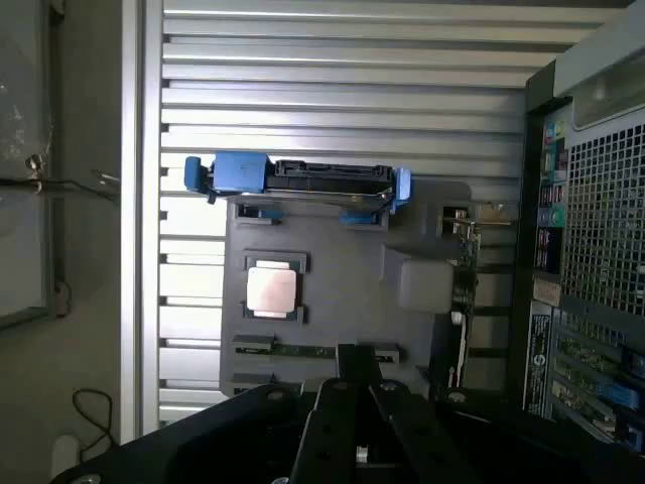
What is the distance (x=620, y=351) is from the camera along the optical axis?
0.262 meters

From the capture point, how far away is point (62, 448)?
4.117 ft

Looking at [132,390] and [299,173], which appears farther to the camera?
[132,390]

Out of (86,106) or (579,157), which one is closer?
(579,157)

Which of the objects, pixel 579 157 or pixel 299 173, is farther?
pixel 579 157

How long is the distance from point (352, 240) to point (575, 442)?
0.278m

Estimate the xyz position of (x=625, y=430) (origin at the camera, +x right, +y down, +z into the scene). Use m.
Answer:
(0.175, 0.106, 0.226)

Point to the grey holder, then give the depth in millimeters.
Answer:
[343, 264], 357 millimeters

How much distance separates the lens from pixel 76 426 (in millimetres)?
1258

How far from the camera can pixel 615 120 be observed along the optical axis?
25.0 cm

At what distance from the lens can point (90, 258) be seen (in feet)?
4.006

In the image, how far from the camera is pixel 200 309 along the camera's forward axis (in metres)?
0.370

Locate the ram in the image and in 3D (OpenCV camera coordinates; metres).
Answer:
(303, 349), at (-0.016, 0.093, 0.360)

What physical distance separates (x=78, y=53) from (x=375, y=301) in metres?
1.299

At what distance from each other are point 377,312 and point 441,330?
6.9 cm

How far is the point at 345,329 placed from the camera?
35.9 centimetres

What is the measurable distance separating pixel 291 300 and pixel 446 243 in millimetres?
146

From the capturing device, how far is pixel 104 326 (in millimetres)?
1232

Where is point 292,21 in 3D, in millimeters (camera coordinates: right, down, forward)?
(-26, -204, 357)

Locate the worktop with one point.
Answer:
[333,91]
